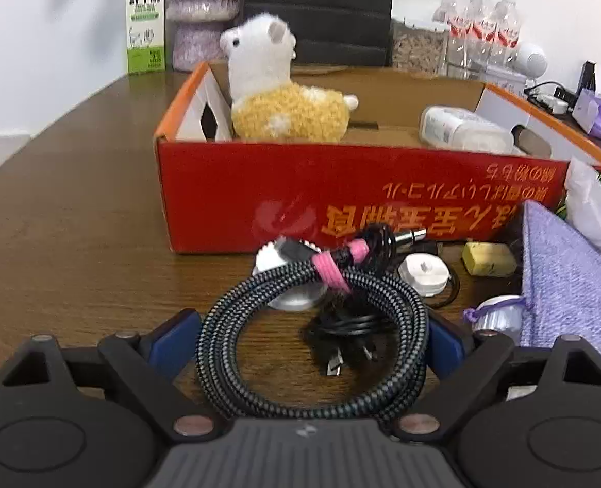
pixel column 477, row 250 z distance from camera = 22.2 cm
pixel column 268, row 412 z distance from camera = 11.2 cm
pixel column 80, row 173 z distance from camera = 30.0 cm
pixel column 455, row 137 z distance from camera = 32.8 cm
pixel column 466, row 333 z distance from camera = 11.1 cm
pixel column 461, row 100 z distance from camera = 40.5 cm
